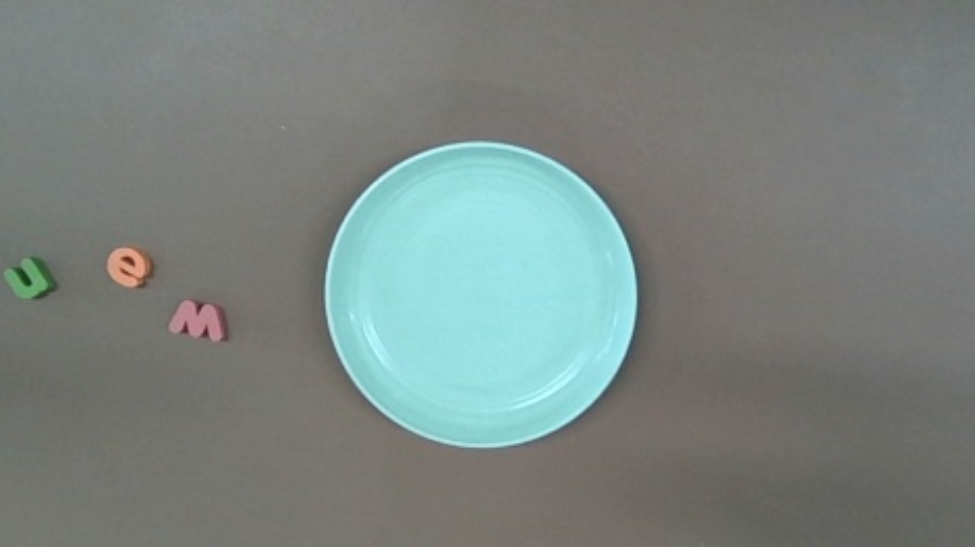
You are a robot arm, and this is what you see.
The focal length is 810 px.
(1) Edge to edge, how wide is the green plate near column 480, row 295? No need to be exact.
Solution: 0.20 m
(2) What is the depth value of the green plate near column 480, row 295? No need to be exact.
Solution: 0.53 m
